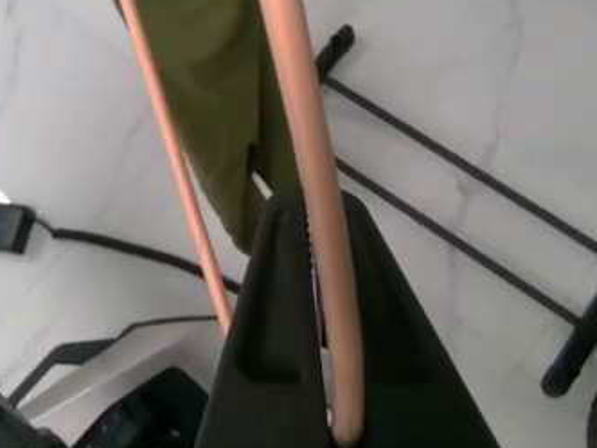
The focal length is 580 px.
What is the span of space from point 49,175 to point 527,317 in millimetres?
1015

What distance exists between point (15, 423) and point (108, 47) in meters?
1.13

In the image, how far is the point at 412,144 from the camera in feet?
4.00

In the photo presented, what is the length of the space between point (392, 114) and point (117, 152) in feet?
1.96

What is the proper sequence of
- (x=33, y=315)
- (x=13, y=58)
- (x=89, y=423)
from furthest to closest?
(x=13, y=58) > (x=33, y=315) > (x=89, y=423)

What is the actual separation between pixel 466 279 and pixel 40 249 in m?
0.86

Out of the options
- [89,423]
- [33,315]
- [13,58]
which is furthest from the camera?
[13,58]

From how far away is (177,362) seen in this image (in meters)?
0.87

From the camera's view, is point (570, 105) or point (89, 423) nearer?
point (89, 423)

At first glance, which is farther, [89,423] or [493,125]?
[493,125]

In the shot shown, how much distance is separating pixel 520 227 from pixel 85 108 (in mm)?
956

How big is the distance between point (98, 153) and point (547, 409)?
102.0 cm

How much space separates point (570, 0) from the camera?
1.30 metres

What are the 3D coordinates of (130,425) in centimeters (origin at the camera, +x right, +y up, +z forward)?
(-25.2, -29.9, 85.5)

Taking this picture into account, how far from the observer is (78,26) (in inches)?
53.22

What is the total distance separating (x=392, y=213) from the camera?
1.18m

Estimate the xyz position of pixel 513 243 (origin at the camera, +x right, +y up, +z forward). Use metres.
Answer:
(0.410, -0.037, 1.149)

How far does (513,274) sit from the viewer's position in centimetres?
112.6

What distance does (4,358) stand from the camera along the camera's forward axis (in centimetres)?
112.2

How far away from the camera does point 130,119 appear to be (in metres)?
1.27

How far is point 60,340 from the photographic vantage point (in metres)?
1.13

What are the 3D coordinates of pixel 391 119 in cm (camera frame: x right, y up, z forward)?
(18.9, 21.8, 122.6)

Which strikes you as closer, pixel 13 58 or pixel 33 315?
pixel 33 315
